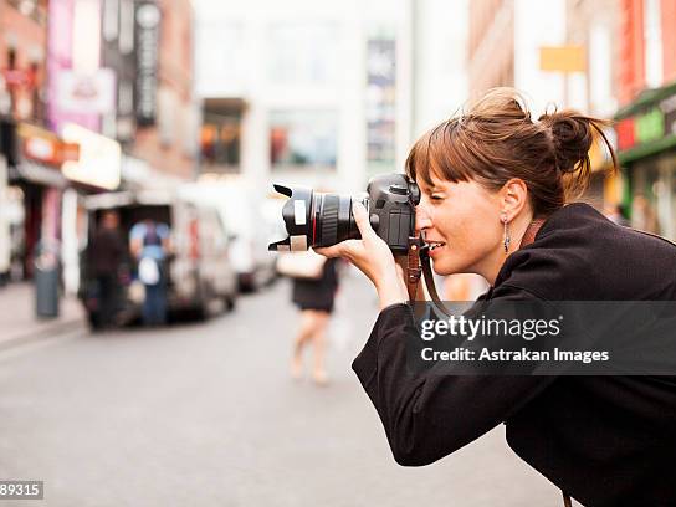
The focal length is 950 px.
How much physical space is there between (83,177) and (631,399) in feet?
91.4

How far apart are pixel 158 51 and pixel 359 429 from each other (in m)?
29.2

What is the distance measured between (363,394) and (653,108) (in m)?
9.83

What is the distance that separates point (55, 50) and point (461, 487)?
23.9 m

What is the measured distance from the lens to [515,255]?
158 cm

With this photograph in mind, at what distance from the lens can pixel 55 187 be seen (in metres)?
26.7

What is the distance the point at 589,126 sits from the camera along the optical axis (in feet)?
5.93

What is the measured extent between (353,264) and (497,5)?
29.5 meters

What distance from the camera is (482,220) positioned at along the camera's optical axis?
1.73 m

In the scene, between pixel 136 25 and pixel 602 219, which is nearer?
pixel 602 219

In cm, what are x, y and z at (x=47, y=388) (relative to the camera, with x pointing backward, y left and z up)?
(-843, 258, -120)

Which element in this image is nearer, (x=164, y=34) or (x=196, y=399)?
(x=196, y=399)

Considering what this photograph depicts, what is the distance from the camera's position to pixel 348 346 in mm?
12625

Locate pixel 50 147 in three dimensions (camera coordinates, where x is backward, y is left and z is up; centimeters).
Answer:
(-2547, 773, 286)

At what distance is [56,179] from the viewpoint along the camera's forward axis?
2634 cm

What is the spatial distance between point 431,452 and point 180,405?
620 cm

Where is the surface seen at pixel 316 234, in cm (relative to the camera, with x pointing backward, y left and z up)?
(-180, 4, 4)

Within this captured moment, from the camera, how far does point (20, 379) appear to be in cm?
899

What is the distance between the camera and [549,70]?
8.66 meters

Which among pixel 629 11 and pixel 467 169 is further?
pixel 629 11

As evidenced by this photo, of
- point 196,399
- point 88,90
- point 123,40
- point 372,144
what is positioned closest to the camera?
point 196,399

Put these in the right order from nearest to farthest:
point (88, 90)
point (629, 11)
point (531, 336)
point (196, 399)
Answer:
1. point (531, 336)
2. point (196, 399)
3. point (629, 11)
4. point (88, 90)

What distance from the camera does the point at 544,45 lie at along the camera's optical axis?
9.37m
